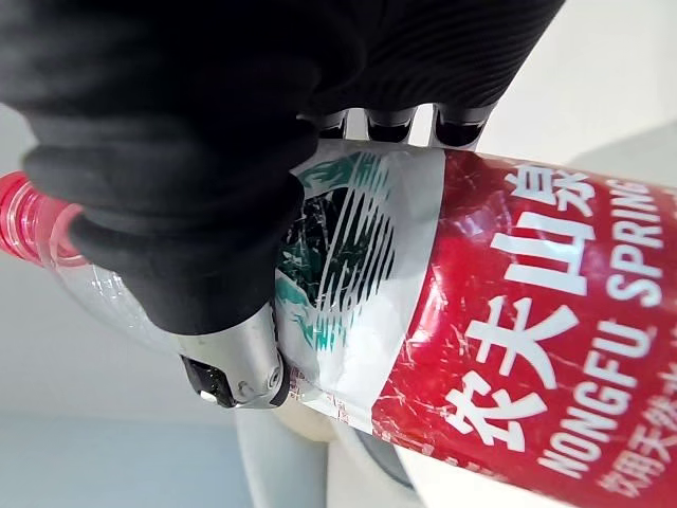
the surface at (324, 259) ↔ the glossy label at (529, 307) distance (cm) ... 4.5
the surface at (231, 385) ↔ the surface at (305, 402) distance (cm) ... 2.8
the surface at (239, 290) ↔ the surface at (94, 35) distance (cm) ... 4.2
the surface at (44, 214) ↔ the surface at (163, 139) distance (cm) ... 13.0
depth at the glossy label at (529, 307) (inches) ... 2.5
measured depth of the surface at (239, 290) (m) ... 0.063
